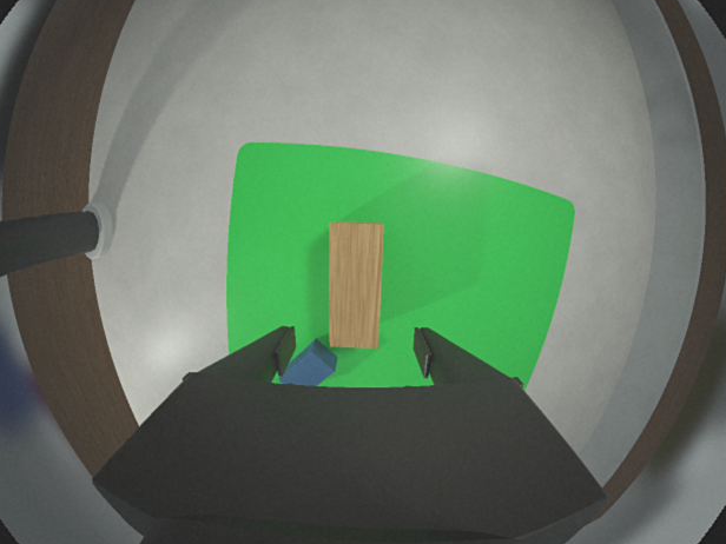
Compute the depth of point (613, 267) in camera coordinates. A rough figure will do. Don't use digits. eleven inches
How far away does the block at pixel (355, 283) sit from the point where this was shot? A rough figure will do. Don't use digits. nine inches
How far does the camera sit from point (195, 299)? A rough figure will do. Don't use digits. twelve inches
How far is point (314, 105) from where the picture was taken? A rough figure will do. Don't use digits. ten inches
